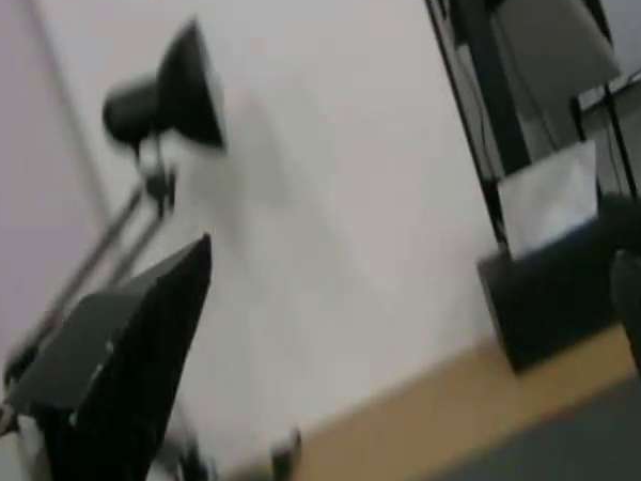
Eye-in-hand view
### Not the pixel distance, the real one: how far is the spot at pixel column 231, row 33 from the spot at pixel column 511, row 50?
135.4 centimeters

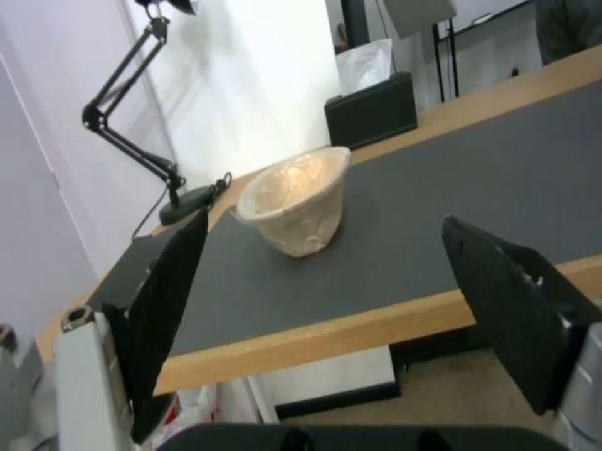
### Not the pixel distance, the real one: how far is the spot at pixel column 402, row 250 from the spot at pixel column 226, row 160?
70.0 centimeters

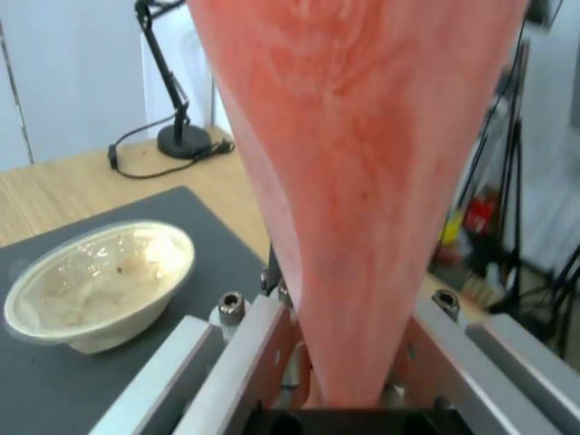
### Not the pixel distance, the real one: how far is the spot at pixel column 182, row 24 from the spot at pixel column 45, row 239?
67.6 centimeters

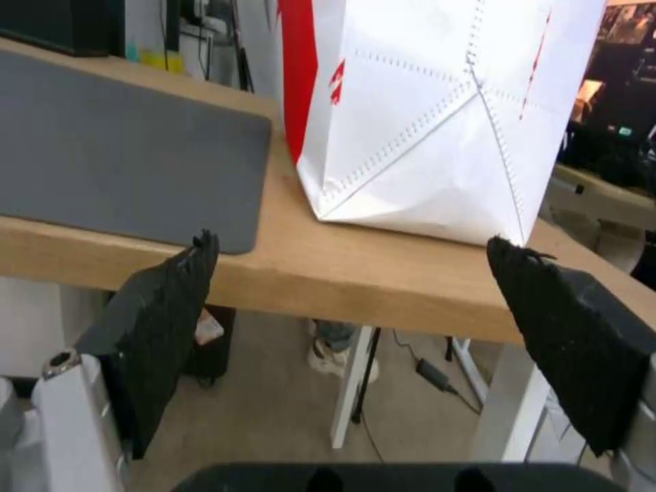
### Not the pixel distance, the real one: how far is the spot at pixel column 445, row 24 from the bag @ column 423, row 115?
4.7 centimeters

